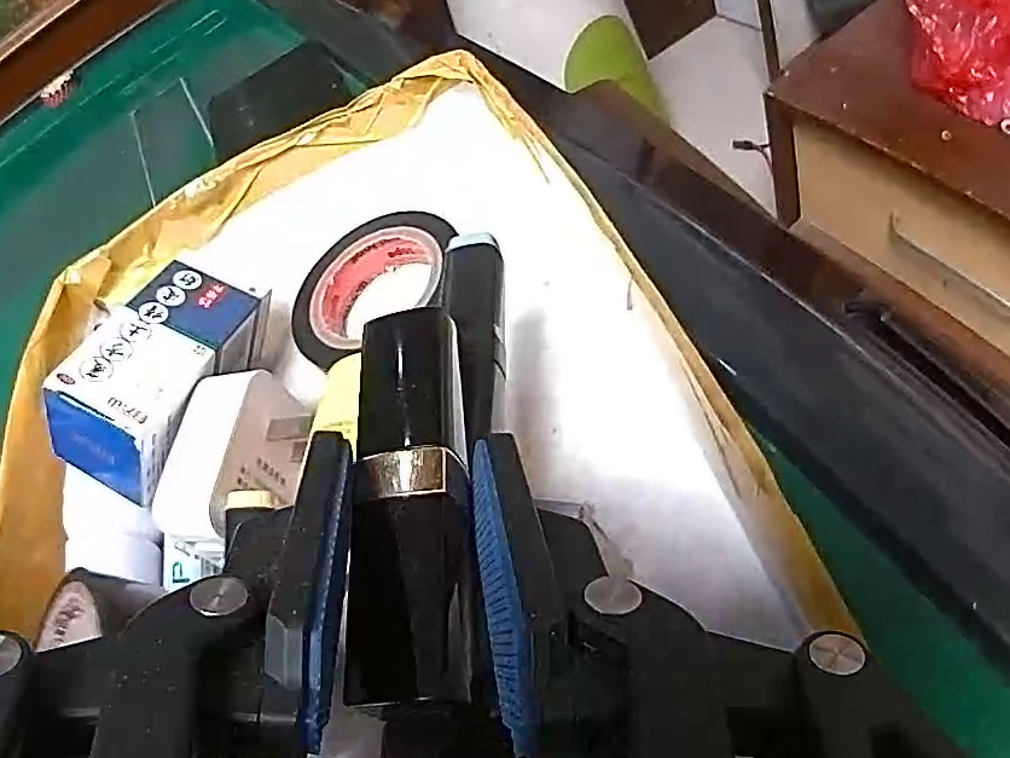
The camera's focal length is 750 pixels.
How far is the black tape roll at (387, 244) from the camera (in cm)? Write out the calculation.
Physical size ≈ 6.1 cm
Opposite edges: (292, 331), (453, 227)
Apparent size = sqrt((453 - 292)^2 + (331 - 227)^2) = 192 px
Distance = focal length * physical size / apparent size = 750 * 6.1 / 192 = 23.8 cm
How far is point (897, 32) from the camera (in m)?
0.828
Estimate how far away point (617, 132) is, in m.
0.275
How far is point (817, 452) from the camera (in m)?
0.158
